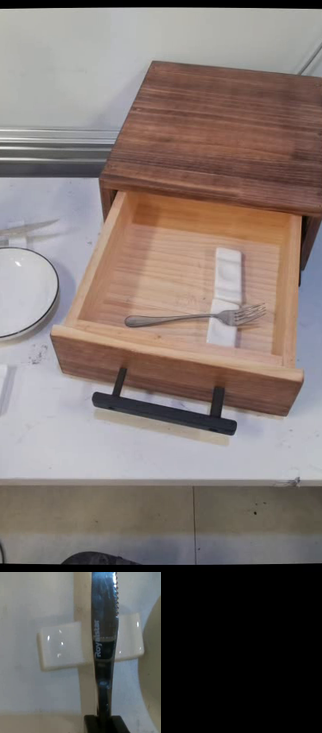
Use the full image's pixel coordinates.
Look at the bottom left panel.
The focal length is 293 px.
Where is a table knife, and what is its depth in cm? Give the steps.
Location: (104, 623)
Edges: (93, 644), (115, 644)
Size in pixels = 115 − 93 = 22 px
Actual size ≈ 1.2 cm
Distance from the camera = focal length × actual size ÷ size in pixels = 293 × 1.2 ÷ 22 = 16.0 cm
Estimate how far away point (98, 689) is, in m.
0.174
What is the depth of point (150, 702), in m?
0.229
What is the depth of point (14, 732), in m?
0.239
